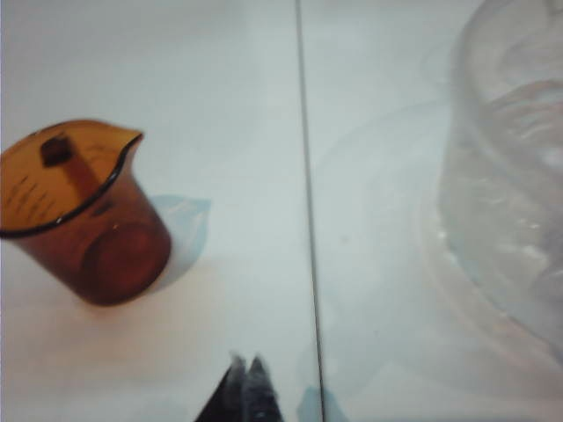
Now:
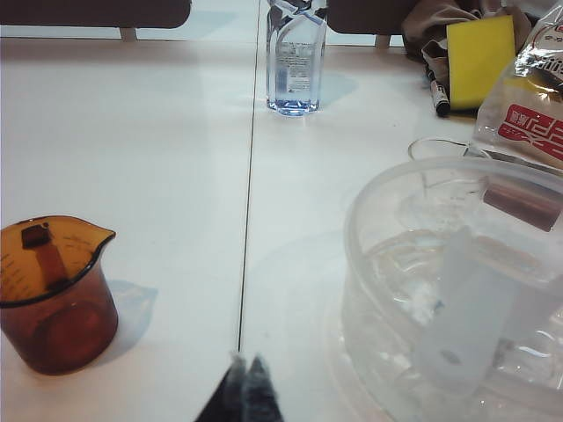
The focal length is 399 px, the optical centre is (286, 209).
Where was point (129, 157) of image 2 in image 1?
[159, 59]
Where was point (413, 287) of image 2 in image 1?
[539, 155]
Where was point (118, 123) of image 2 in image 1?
[142, 23]
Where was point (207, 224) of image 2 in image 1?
[256, 120]
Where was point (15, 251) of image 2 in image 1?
[35, 172]
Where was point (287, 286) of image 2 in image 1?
[362, 179]
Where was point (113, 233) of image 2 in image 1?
[138, 134]
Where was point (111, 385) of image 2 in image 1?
[173, 310]
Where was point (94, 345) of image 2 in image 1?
[147, 268]
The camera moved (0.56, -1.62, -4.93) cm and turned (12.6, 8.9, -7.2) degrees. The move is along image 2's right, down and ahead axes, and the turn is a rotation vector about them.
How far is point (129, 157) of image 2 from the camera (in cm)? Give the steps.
Match in image 1: (159, 59)
Lens distortion: small
With the camera's turn undone = (159, 59) rotated by (-12.6, -8.9, 7.2) degrees = (112, 129)
Parallax in y = 129 − 157 = -28 px
Pixels from centre = 129 − 209 = -80 px
Depth = (focal length × move down − pixels from centre × move ahead) / parallax = (399 × (-1.62) − (-80) × (-4.93)) / (-28) = (-646.38 − 394.4) / (-28) = -1040.78 / (-28) = 37.2 cm
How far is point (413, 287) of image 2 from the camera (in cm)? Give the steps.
Match in image 1: (539, 155)
Lens distortion: small
With the camera's turn undone = (539, 155) rotated by (-12.6, -8.9, 7.2) degrees = (459, 270)
Parallax in x = 459 − 413 = 46 px
Pixels from centre = 459 − 286 = 173 px
Depth = (focal length × move right − pixels from centre × move ahead) / parallax = (399 × 0.56 − 173 × (-4.93)) / 46 = (223.44 − (-852.89)) / 46 = 1076.33 / 46 = 23.4 cm
